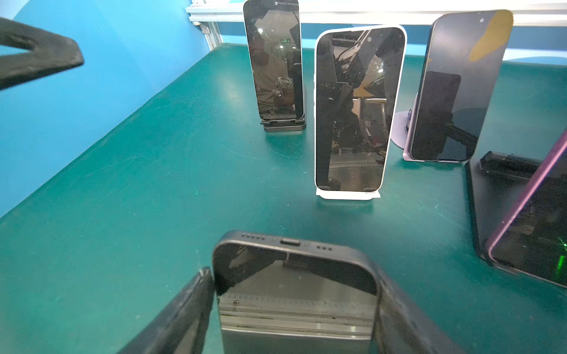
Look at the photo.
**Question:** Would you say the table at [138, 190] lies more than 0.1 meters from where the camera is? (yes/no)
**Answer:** yes

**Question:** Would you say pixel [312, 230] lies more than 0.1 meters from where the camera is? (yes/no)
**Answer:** yes

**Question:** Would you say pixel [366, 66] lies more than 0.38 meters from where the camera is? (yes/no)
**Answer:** no

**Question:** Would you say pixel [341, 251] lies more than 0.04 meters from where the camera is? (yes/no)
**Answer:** yes

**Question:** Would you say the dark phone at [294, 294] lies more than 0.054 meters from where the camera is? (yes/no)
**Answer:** yes

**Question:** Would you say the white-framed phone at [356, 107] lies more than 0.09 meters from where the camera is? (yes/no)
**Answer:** yes

